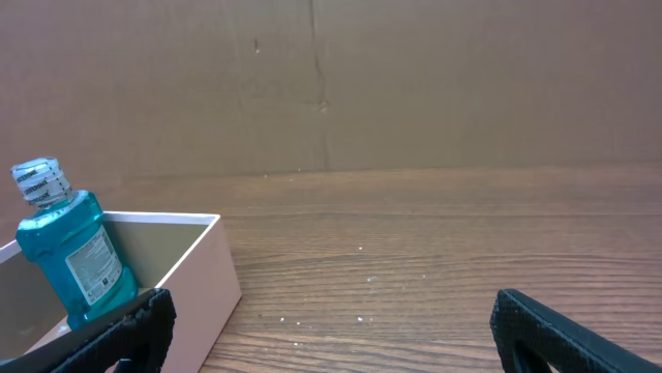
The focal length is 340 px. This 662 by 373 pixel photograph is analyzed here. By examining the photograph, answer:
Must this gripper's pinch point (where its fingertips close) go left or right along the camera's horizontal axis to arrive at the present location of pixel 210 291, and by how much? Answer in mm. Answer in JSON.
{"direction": "left", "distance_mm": 105}

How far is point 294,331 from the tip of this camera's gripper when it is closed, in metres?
0.245

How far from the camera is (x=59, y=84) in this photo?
629mm

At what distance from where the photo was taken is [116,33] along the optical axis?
0.571m

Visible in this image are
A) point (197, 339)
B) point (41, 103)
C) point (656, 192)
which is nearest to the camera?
point (197, 339)

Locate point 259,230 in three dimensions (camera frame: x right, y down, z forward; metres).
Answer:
(-0.098, 0.064, 0.479)

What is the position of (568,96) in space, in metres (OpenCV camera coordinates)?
(0.378, -0.139, 0.522)

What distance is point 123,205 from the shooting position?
0.593m

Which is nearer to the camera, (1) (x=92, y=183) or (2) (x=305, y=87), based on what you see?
(2) (x=305, y=87)

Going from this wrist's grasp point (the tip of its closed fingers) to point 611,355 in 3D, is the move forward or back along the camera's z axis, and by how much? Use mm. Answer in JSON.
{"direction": "back", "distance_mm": 36}

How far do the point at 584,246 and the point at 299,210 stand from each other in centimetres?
36.5

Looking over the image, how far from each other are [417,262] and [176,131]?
1.664 ft

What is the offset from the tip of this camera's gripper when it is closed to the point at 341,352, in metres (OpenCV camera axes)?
(0.012, 0.110, 0.195)

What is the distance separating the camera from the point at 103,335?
0.223ft

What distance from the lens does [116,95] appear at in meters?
0.625

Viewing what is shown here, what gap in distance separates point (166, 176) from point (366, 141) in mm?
419

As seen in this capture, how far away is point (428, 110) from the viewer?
1.841 feet

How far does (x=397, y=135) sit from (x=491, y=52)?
190 mm

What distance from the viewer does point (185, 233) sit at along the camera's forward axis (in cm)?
33.5

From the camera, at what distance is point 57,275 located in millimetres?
288

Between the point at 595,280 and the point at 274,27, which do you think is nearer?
the point at 595,280

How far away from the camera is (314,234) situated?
45.4 centimetres

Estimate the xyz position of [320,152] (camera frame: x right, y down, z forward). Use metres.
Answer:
(-0.015, -0.060, 0.623)

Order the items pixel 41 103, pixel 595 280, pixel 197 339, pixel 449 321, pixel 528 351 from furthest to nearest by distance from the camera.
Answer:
pixel 41 103 → pixel 595 280 → pixel 449 321 → pixel 197 339 → pixel 528 351

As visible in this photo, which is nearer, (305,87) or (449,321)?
(449,321)

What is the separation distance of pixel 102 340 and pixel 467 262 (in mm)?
372

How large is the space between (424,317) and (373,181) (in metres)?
0.295
